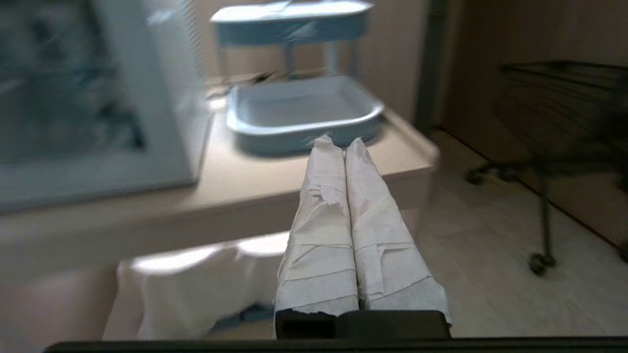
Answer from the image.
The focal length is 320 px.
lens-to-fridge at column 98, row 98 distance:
480 mm
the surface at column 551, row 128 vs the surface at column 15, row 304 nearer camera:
The surface at column 15, row 304
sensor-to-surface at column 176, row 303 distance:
783 mm
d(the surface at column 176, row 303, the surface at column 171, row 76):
557 mm
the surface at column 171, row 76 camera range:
512 mm
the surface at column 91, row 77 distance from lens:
463 mm
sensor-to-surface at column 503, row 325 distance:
1306 mm
